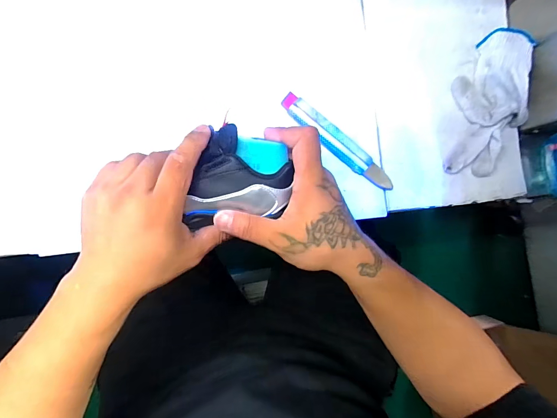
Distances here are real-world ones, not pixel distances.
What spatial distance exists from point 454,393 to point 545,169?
0.324 meters

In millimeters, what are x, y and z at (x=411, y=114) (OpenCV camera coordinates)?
(168, -119, 415)

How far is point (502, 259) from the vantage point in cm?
124.5

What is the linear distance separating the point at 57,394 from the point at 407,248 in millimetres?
1069

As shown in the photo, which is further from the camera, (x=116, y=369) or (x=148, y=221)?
(x=116, y=369)

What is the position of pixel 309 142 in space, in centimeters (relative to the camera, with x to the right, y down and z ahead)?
(2.7, -5.8, 28.6)

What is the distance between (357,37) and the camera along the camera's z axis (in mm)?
414

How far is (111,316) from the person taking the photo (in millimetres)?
268

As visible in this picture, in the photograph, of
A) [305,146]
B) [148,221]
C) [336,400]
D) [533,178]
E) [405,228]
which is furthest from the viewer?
[405,228]

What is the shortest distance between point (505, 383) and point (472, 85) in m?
0.343

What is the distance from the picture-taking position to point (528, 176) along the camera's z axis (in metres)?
0.468

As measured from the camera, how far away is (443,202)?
0.425m

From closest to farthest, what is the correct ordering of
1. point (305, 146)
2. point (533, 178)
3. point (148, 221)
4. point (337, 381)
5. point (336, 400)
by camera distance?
point (148, 221) < point (305, 146) < point (336, 400) < point (337, 381) < point (533, 178)

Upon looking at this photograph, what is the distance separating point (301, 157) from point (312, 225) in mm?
60

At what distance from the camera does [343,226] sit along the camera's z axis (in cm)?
29.8

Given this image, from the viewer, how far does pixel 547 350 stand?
1037mm

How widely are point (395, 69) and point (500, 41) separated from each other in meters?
0.125

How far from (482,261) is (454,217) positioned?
0.990 ft

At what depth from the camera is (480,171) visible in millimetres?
424

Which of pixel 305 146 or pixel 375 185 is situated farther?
pixel 375 185

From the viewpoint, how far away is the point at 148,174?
27.6 centimetres

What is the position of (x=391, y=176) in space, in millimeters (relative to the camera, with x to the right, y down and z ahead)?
(141, -41, 413)

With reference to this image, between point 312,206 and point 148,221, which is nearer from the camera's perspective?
point 148,221
